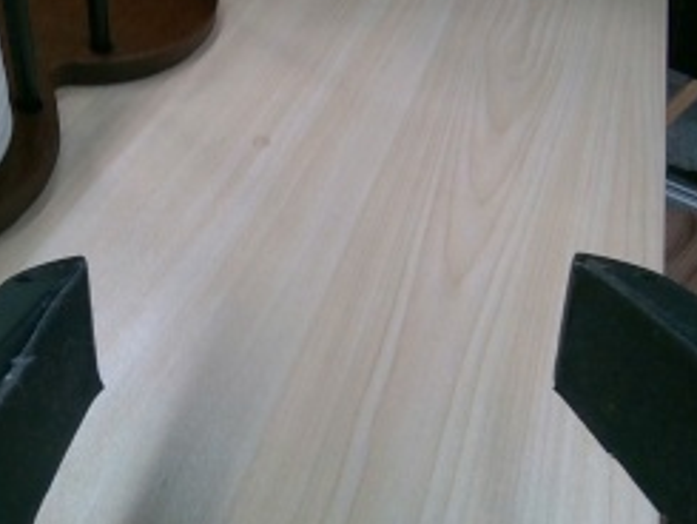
Operator: how far away is the point at (641, 514) from the point at (559, 7)
(A) 25.2 cm (B) 12.7 cm
Robot: A
Operator: Between the point at (641, 514) and the point at (559, 7), how much farther out is the latter?
(A) 30.1 cm (B) 15.0 cm
Robot: B
Operator: Kindly provide the distance between the point at (632, 246) and the point at (294, 155).
(A) 13.0 cm (B) 3.7 cm (C) 8.6 cm (D) 5.7 cm
Robot: A
Operator: The point at (294, 155) — depth?
(A) 49.5 cm (B) 74.2 cm (C) 33.0 cm (D) 22.0 cm
Robot: D
Operator: What's the distance from my viewpoint to the point at (58, 505)?
(A) 13.6 cm (B) 2.9 cm (C) 29.4 cm (D) 6.2 cm
Robot: A
Operator: The point at (334, 89) to the point at (58, 505), how far?
(A) 17.7 cm (B) 78.0 cm (C) 37.2 cm
Robot: A
Operator: Estimate the distance between the camera and the point at (632, 246).
(A) 3.0 cm (B) 12.1 cm (C) 6.1 cm (D) 24.2 cm
Robot: D
